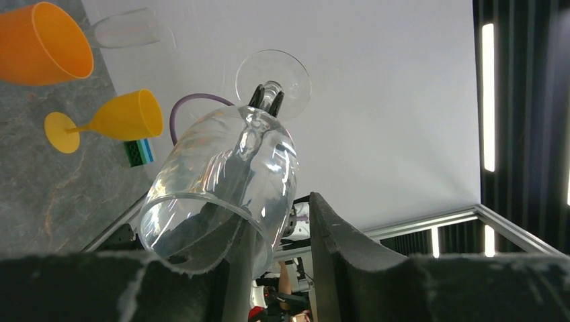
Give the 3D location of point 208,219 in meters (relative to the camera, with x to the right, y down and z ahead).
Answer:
(-0.038, 0.027, 0.137)

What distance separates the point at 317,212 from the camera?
112mm

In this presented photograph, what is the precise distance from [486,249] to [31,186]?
10.839 ft

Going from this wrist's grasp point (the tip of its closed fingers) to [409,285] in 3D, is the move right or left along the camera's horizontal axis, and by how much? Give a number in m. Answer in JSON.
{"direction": "right", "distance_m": 0.016}

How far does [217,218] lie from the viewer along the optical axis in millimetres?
136

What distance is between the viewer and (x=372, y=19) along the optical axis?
73.4cm

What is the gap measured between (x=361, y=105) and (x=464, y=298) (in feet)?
2.63

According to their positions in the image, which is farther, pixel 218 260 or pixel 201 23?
pixel 201 23

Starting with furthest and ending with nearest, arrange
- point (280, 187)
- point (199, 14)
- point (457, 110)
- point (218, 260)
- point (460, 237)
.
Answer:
point (460, 237), point (457, 110), point (199, 14), point (280, 187), point (218, 260)

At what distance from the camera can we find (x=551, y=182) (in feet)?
6.15

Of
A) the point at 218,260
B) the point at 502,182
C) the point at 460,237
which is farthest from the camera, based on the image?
the point at 460,237

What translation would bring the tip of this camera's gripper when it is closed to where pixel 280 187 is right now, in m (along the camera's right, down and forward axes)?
(-0.003, -0.005, 0.002)

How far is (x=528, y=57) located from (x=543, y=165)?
2.390ft

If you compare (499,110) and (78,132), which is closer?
(78,132)

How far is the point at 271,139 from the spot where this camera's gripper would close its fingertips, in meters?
0.04

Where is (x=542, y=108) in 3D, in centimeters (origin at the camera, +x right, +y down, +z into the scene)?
(163.7, -34.8, 186.3)

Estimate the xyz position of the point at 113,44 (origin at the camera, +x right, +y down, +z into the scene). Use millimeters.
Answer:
(-294, -196, 479)

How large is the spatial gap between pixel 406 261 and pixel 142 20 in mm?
554

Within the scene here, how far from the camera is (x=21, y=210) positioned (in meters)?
0.41

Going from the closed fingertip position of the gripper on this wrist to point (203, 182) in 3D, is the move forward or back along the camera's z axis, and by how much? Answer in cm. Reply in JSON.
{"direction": "back", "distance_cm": 2.1}

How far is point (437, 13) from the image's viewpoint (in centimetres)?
73.9

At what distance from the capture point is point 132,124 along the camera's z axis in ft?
1.57

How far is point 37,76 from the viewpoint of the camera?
0.32 metres

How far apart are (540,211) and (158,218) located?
102.72 inches

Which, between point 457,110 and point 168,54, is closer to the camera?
point 168,54

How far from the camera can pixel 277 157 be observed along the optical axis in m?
0.16

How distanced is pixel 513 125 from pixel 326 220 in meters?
2.62
